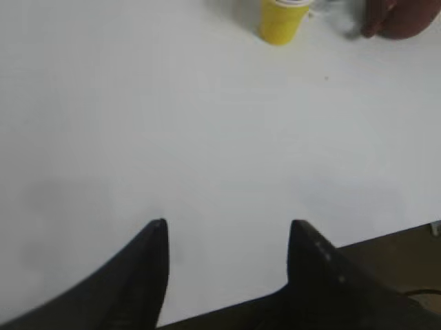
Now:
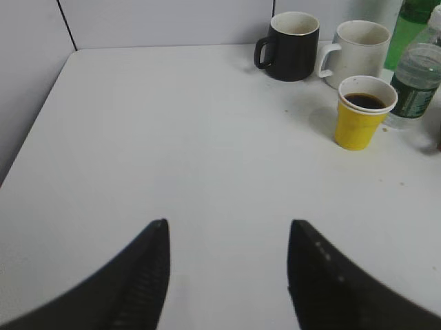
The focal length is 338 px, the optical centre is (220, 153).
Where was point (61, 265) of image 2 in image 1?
out of view
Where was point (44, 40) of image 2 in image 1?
out of view
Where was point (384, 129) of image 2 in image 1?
[309, 15]
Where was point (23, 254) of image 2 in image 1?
out of view
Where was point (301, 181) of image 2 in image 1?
[231, 89]
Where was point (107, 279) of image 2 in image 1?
on the gripper
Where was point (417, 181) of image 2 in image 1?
[341, 70]
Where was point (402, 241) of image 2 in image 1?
[328, 135]
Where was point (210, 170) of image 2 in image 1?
[133, 92]
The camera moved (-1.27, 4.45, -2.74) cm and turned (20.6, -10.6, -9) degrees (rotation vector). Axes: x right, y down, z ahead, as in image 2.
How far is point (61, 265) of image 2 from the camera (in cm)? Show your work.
In image 1: out of view, so can't triangulate
Depth by eye ≈ 36.8 cm
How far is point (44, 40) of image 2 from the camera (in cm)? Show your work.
In image 1: out of view, so can't triangulate
Depth by eye ≈ 59.0 cm
